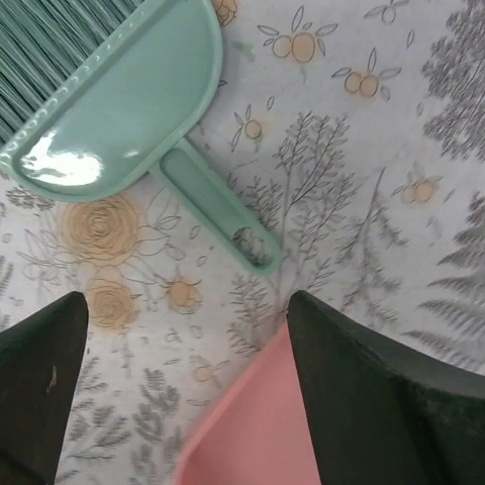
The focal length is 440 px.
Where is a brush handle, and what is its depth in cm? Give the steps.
Location: (183, 171)
Edges: (166, 153), (276, 267)
Size in pixels = √((276 - 166)² + (267 - 153)²) = 158 px
Physical size ≈ 8.1 cm
Distance = focal length · physical size / size in pixels = 440 · 8.1 / 158 = 22.6 cm
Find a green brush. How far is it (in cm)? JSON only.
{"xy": [76, 80], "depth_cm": 20.0}
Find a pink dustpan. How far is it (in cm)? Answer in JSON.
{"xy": [249, 447], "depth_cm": 25.4}
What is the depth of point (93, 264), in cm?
22.2
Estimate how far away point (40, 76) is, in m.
0.199
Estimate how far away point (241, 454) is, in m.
0.255
